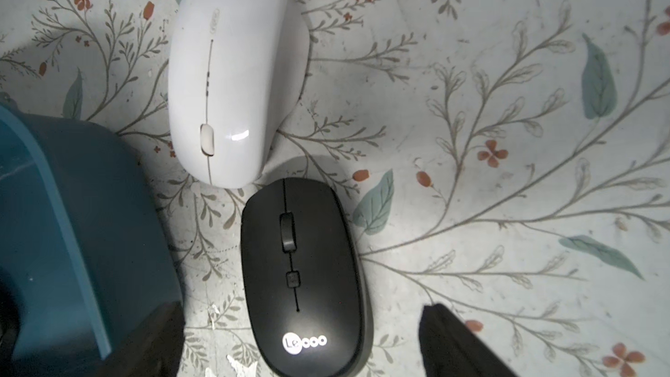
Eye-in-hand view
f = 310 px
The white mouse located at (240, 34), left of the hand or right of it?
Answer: It's left for the white mouse located at (240, 34).
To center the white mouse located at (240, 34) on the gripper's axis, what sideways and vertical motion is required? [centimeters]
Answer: In the gripper's frame, pointing the fingers straight at the white mouse located at (240, 34) calls for a shift of 3.1 cm to the left and 6.7 cm up.
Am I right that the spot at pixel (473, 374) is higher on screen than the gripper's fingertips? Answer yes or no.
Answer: No.
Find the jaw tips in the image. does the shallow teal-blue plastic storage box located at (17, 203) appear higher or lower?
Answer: The shallow teal-blue plastic storage box located at (17, 203) is higher in the image.
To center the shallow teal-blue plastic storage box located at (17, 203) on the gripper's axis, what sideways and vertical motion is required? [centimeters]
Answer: To line the gripper up with the shallow teal-blue plastic storage box located at (17, 203) in its own frame, it should move 19.6 cm to the left and 3.9 cm down.
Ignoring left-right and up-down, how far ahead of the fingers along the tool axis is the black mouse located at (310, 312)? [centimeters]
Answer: Approximately 3.0 cm.
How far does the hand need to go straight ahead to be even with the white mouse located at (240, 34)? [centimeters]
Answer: 8.4 cm or so.
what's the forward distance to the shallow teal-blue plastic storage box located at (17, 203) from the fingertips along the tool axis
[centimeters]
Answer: I'd say 10.5 cm.
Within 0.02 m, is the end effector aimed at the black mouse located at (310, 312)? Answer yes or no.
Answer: no
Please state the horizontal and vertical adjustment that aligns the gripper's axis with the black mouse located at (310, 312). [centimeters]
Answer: In the gripper's frame, pointing the fingers straight at the black mouse located at (310, 312) calls for a shift of 0.2 cm to the right and 3.8 cm down.
